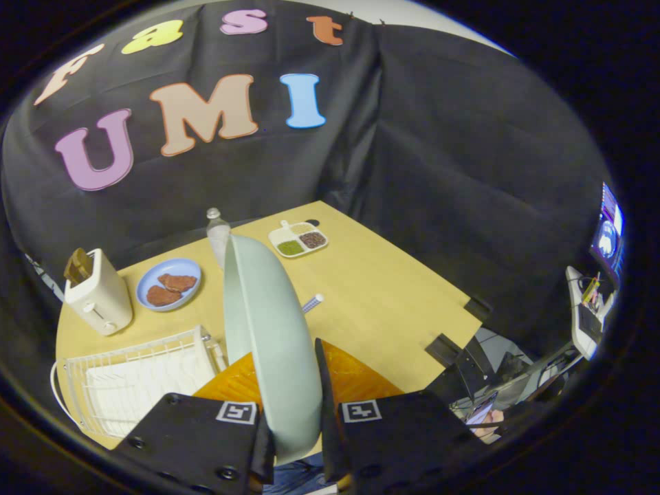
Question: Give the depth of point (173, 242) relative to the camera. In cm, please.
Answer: 76.1 cm.

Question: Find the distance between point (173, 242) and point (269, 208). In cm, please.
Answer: 44.9 cm.

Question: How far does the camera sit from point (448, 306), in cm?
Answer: 50.5 cm.

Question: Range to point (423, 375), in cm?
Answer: 34.4 cm.

